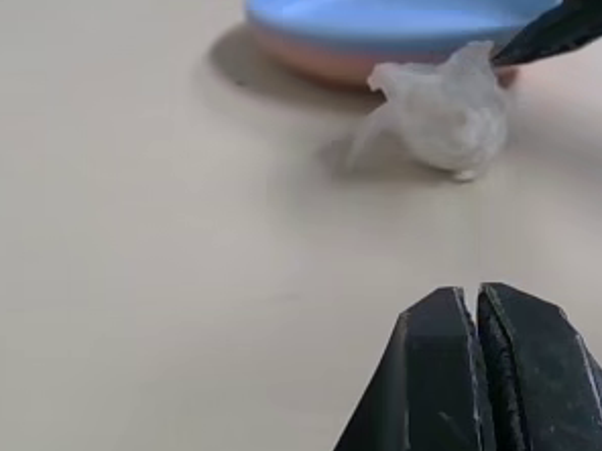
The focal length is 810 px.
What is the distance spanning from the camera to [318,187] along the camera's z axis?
0.35 meters

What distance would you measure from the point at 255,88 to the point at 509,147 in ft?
0.46

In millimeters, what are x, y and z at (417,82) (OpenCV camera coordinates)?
(50, -60, 336)

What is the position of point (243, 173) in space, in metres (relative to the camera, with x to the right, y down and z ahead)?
(-0.024, -0.023, 0.359)

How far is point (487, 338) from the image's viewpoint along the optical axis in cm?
8.0

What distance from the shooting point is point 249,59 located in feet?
1.55

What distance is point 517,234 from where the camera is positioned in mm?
323

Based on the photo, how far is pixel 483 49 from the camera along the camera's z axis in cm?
36.9

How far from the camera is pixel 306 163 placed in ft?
1.21

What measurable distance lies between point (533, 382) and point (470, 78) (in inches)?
11.70

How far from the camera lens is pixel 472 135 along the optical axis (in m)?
0.34

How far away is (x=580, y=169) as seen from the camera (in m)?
0.37

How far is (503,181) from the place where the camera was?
14.12 inches

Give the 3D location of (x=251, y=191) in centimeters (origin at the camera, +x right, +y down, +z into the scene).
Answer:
(-2.0, -1.4, 34.8)
